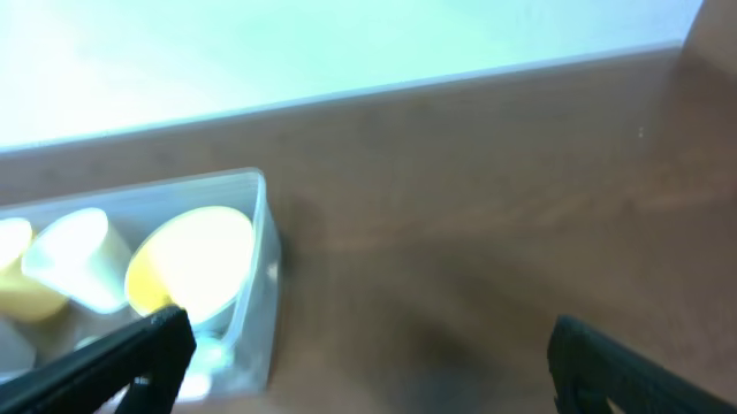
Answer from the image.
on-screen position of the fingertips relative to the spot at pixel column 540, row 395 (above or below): above
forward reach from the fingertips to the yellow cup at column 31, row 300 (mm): 217
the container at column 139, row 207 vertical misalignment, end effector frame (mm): 84 down
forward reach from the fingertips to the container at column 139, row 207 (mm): 262
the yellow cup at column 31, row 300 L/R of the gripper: left
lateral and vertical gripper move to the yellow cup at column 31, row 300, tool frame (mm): 328 left; 164 down
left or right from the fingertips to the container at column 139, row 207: left
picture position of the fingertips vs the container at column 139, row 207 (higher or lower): lower
